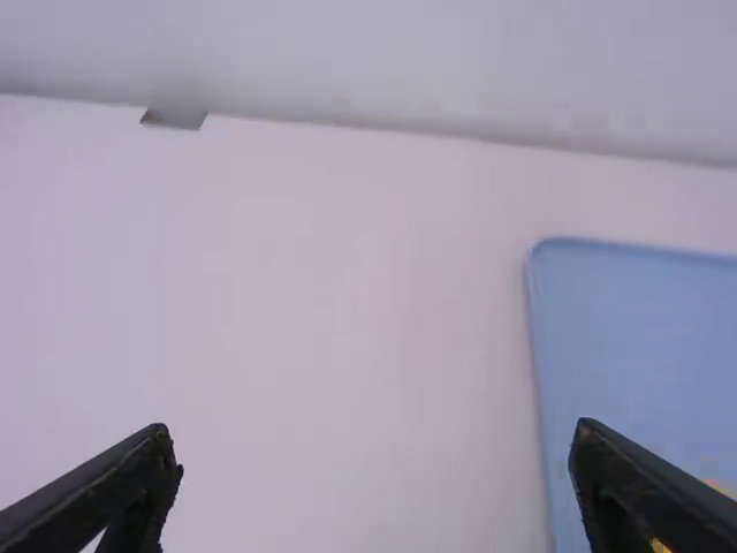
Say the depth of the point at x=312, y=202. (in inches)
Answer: 16.5 inches
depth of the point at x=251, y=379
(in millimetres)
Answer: 309 millimetres
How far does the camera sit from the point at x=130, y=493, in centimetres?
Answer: 7.8 centimetres
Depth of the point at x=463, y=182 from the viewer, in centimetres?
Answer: 44.6 centimetres
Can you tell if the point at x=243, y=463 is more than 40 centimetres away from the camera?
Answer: no
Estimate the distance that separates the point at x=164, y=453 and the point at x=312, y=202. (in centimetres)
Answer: 34.5 centimetres
